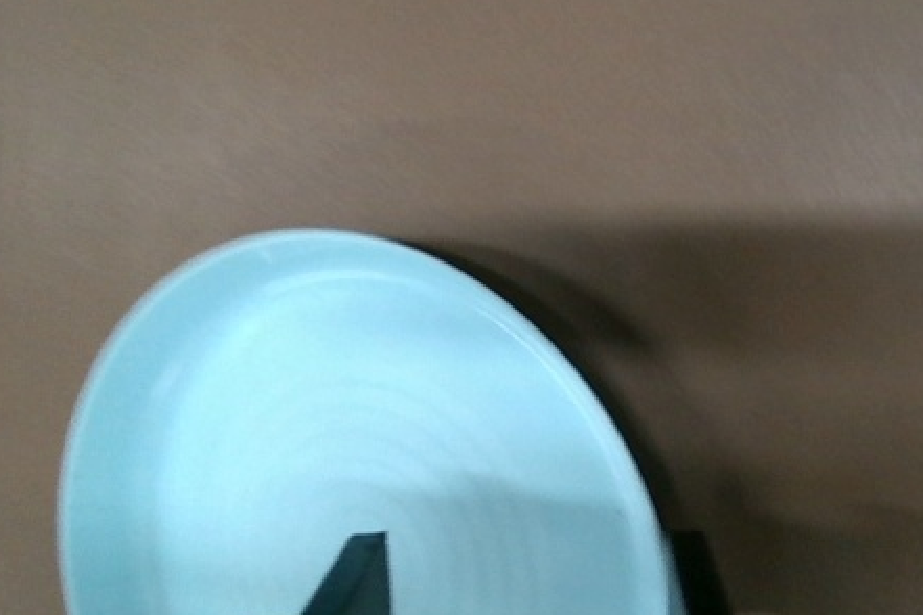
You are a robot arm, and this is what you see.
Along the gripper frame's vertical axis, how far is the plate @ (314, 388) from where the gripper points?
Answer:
0.8 in up
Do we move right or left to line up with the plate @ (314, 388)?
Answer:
left
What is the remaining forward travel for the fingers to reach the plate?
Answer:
2.6 in
